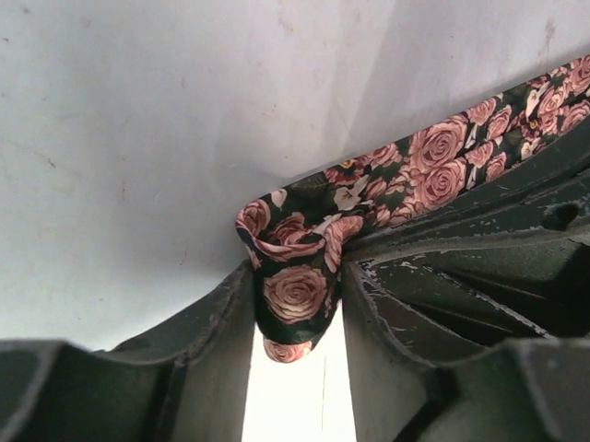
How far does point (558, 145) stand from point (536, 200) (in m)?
0.023

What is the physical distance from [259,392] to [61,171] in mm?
126

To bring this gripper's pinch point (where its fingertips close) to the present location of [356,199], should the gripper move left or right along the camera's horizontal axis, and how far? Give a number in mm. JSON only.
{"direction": "right", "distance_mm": 25}

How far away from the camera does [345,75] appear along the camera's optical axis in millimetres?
148

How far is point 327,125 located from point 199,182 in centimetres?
5.4

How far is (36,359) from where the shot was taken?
0.111 feet

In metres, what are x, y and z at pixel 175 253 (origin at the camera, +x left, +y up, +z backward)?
(0.040, -0.011, -0.134)

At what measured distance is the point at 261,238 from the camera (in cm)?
14.3

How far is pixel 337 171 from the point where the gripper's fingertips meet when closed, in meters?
0.042

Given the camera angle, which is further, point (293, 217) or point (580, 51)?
point (580, 51)

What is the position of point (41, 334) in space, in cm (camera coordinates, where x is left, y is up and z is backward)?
(7.6, -3.4, -11.9)

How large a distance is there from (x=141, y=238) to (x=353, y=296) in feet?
0.225

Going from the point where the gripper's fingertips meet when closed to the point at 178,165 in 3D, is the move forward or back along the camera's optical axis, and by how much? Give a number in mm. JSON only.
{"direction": "back", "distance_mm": 25}

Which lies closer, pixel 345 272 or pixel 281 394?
pixel 345 272

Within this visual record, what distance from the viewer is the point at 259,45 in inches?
4.97

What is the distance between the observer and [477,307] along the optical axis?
13.2 centimetres

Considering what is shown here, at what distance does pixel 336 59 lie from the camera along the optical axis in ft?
0.472

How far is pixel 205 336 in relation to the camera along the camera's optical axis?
0.078m

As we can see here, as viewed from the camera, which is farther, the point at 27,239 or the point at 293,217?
the point at 293,217

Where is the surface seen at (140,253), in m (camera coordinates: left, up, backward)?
(0.049, -0.010, -0.127)

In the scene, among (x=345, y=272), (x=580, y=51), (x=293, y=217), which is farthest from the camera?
(x=580, y=51)

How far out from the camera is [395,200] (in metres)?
0.178

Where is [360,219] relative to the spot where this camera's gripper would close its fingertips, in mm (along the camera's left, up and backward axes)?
(-27, 19, -15)

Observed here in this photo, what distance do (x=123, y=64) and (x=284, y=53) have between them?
0.051 m

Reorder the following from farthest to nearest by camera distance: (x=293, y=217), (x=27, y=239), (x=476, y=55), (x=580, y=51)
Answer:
1. (x=580, y=51)
2. (x=476, y=55)
3. (x=293, y=217)
4. (x=27, y=239)

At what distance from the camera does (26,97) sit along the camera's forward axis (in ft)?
0.323

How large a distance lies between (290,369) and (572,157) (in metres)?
0.142
